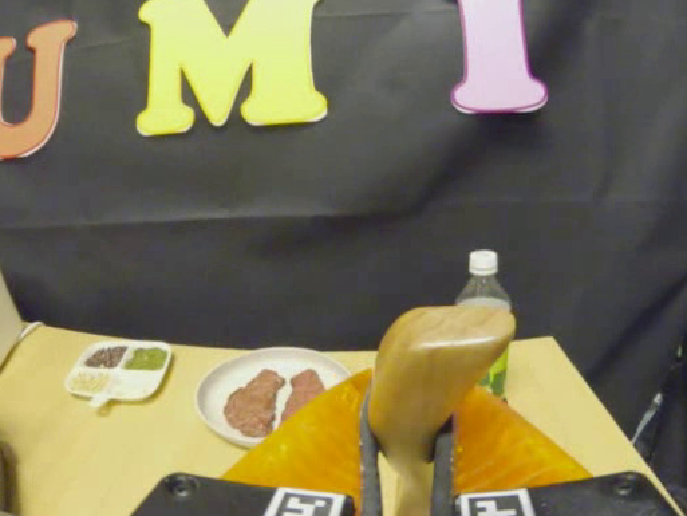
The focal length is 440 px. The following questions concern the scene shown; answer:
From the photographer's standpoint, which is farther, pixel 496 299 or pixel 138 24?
pixel 138 24

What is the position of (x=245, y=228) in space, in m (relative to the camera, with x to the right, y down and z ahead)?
(-0.176, -0.056, 0.754)

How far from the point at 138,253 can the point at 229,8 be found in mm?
540

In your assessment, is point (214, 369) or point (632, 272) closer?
point (214, 369)

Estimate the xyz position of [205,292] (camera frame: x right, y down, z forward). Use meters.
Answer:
(-0.265, 0.080, 0.794)

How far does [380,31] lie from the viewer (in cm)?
62.4

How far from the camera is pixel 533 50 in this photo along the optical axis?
1.910ft

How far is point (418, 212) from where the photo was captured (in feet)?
2.38

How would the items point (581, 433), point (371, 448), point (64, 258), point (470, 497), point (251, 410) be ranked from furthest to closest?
point (64, 258), point (251, 410), point (581, 433), point (371, 448), point (470, 497)

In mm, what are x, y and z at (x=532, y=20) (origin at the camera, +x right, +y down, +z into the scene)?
(310, -448, 564)

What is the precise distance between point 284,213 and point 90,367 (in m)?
0.45

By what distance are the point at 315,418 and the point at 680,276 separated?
2.861 feet

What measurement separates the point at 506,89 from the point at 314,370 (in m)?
0.58

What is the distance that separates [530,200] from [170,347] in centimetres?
66.3

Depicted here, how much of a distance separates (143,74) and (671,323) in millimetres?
1202

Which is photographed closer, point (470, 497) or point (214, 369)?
point (470, 497)

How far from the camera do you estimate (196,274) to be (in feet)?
2.56

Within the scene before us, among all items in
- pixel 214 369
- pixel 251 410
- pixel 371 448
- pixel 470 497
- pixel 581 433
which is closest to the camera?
pixel 470 497

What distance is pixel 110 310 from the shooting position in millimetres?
793

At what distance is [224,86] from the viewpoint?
2.216ft

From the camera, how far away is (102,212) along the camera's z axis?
0.73 m

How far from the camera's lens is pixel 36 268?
2.442 ft

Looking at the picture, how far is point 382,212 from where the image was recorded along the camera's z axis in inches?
28.57
